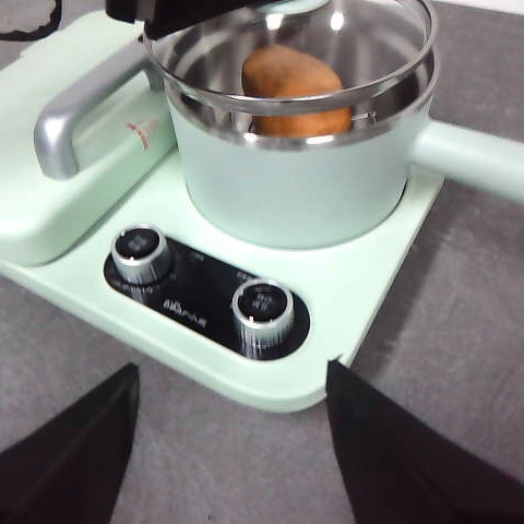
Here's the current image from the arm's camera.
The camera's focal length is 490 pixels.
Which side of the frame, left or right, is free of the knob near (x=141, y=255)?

right

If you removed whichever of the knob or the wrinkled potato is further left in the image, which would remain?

the wrinkled potato

